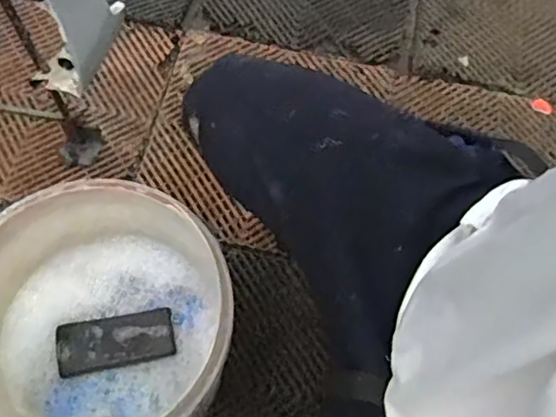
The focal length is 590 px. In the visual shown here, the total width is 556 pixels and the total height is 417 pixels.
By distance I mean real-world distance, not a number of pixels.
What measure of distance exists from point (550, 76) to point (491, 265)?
0.847m

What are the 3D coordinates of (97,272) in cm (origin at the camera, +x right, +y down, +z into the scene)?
(-23.1, 8.3, 76.4)

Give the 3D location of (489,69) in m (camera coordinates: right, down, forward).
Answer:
(0.400, -0.263, 1.120)

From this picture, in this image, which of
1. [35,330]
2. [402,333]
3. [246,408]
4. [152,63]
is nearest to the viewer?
[402,333]

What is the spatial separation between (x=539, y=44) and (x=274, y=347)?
30.81 inches

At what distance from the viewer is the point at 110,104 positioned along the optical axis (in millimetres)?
1062

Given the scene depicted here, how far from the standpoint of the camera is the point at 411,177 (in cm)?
60.9

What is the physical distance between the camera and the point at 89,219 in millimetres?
729

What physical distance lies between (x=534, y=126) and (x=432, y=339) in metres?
0.721

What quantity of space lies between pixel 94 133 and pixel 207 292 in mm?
411

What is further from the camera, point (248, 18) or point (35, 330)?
point (248, 18)

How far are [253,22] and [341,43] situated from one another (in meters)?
0.176

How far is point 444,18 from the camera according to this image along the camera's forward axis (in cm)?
116.6

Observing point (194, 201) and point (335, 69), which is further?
point (335, 69)

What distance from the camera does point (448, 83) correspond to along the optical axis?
1102 millimetres

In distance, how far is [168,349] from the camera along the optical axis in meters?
0.733

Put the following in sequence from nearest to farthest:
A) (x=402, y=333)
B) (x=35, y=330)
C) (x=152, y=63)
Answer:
(x=402, y=333) → (x=35, y=330) → (x=152, y=63)

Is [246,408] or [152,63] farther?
[152,63]

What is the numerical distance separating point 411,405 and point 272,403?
0.425 m

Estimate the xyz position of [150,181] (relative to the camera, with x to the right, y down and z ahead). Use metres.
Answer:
(-0.215, -0.046, 1.006)

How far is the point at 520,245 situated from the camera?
374 mm

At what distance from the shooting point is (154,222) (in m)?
0.728

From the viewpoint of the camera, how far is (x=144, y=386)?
723 mm
